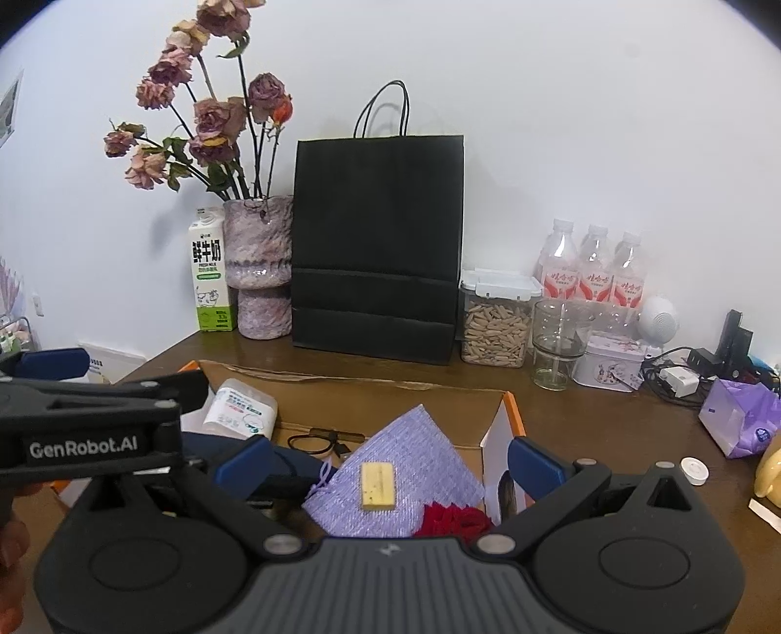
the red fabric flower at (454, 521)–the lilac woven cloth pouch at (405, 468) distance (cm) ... 5.8
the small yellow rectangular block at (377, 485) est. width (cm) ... 2.3
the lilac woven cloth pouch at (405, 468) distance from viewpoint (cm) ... 25.4
